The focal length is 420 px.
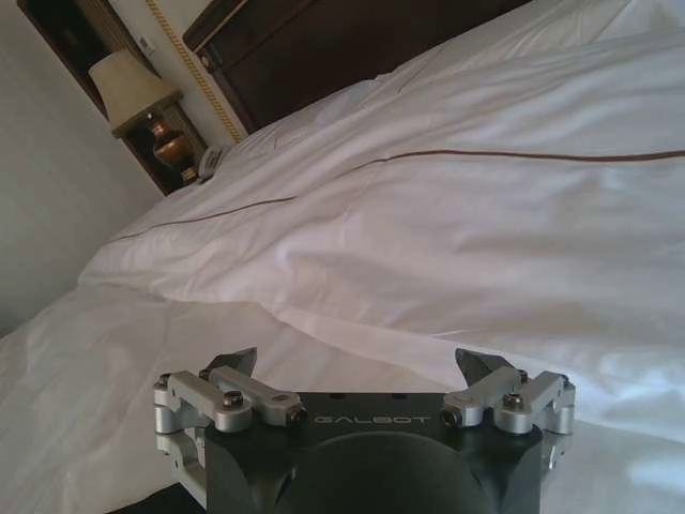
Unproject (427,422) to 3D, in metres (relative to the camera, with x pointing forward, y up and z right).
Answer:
(0.120, -0.046, 0.026)

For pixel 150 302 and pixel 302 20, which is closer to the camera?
pixel 150 302

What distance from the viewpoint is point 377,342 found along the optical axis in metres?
0.308

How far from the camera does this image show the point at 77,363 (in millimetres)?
676

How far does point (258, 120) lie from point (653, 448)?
204.3cm

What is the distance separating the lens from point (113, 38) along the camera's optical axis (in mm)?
2346

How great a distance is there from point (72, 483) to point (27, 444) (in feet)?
0.626

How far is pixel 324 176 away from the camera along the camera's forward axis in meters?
0.546

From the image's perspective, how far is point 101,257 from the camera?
1.288 meters

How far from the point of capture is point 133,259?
1.019m

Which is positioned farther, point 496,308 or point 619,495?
point 496,308

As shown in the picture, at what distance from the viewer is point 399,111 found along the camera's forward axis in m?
0.529

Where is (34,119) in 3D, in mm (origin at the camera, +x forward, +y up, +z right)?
(2958, 1005, -2154)

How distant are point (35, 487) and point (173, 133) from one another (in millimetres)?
2133

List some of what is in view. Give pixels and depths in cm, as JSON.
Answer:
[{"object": "headboard", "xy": [322, 55], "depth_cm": 153.2}, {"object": "bedside lamp", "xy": [126, 80], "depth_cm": 206.6}, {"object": "folded duvet", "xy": [450, 214], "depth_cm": 33.2}]

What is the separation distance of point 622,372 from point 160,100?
235.1 cm

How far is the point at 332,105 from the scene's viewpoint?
4.370 ft

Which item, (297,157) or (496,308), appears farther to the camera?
(297,157)
